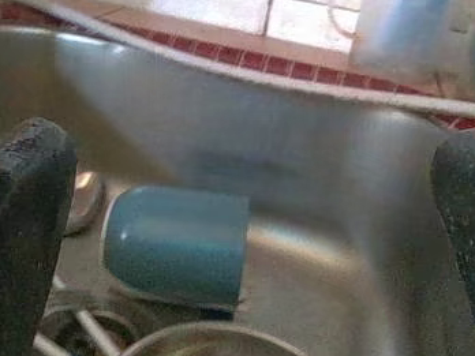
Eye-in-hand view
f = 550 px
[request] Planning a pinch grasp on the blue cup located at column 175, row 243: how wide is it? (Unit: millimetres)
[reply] 93 millimetres
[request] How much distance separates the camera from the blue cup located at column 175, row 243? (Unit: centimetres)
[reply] 35.2 centimetres
